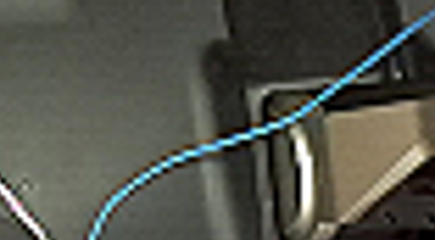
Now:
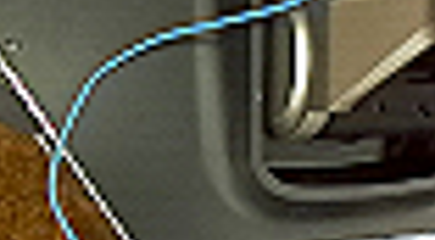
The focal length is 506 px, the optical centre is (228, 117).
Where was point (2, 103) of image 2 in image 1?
[16, 238]
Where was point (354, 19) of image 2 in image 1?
[350, 136]
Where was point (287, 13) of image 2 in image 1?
[285, 130]
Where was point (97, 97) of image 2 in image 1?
[113, 225]
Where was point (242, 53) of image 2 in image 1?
[247, 167]
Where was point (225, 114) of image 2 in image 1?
[237, 227]
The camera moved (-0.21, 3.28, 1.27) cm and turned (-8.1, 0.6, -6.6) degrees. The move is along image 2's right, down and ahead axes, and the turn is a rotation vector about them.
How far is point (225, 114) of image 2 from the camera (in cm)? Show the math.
Match in image 1: (237, 227)
Lens distortion: small
Without the rotation = (237, 227) rotated by (8.1, -0.6, 6.6) degrees = (223, 154)
Shift in y = 154 − 114 = 40 px
Pixels from centre = 154 − 117 = 37 px
Depth = (focal length × move down − pixels from centre × move ahead) / shift = (506 × 3.28 − 37 × 1.27) / 40 = (1659.68 − 46.99) / 40 = 1612.69 / 40 = 40.3 cm
